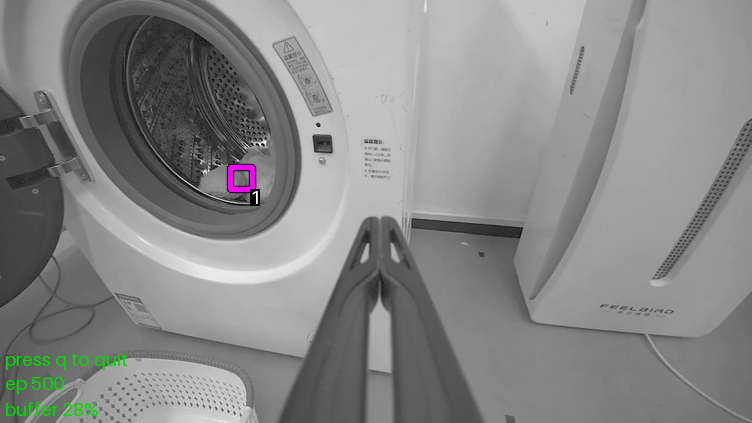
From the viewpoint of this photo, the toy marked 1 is fifty-five centimetres away.
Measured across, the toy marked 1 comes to eight centimetres.
